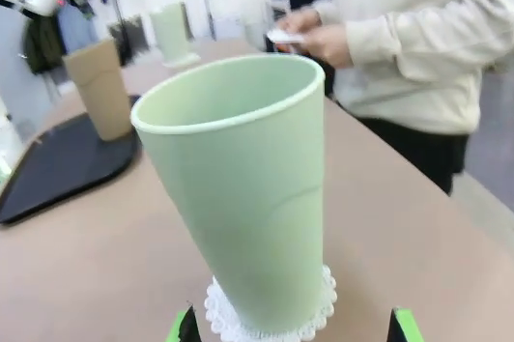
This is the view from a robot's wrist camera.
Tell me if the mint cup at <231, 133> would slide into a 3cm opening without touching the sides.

No.

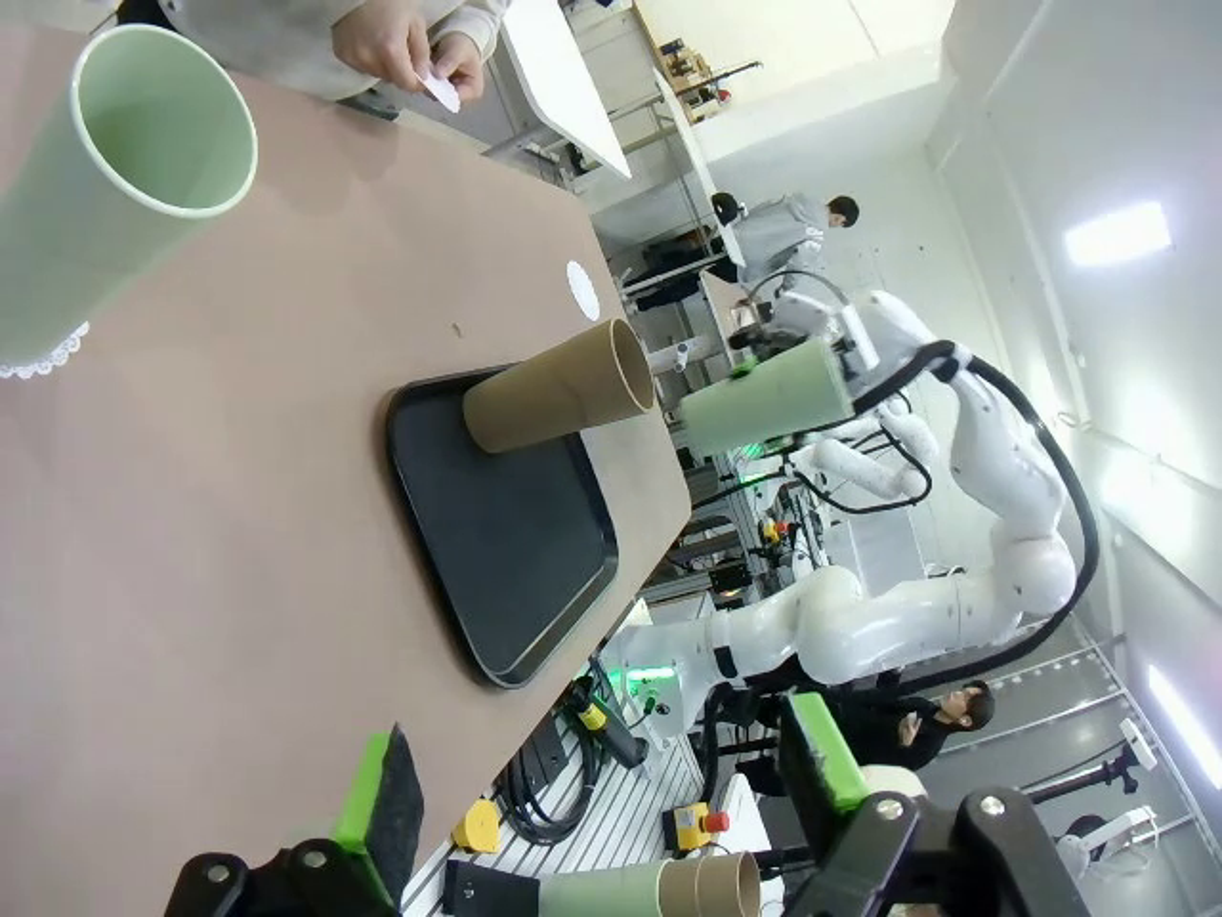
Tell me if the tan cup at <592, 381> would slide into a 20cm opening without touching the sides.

Yes.

